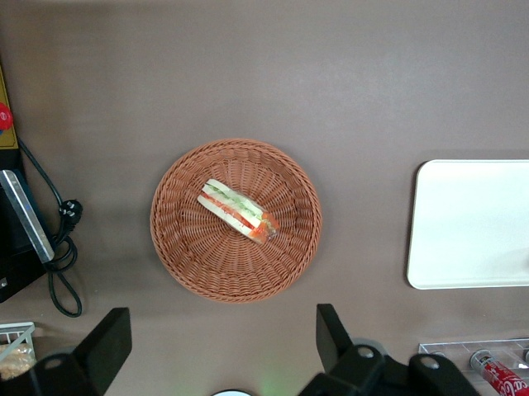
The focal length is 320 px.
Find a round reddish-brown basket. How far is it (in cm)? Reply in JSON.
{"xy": [191, 247], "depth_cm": 59.8}
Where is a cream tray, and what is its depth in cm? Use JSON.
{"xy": [472, 223], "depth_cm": 63.9}
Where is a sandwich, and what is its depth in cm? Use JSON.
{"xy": [239, 210], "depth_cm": 50.0}
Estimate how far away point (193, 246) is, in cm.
59.8
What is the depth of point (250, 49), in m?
0.549
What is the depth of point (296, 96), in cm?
57.0
